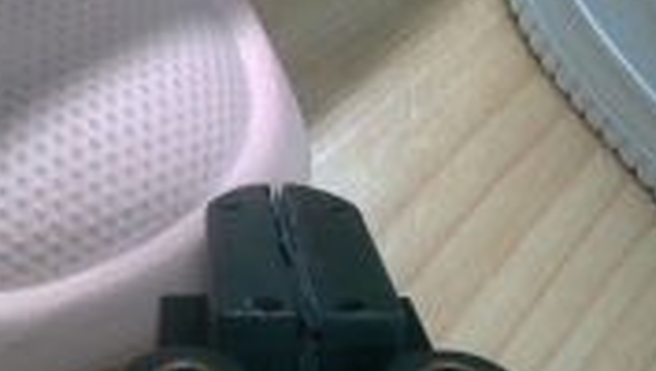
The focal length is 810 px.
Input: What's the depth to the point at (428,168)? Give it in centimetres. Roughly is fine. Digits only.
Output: 17
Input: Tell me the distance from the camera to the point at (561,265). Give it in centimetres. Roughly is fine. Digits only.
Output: 16
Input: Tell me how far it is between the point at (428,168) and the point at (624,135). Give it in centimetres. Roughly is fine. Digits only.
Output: 4
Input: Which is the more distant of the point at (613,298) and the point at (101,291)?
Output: point at (613,298)
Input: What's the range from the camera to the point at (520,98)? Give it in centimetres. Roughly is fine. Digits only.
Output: 18
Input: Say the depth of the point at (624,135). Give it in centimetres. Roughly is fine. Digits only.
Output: 18
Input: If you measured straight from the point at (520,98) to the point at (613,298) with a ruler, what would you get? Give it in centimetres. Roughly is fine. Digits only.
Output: 5
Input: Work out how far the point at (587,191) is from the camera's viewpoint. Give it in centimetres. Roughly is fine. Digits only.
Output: 18
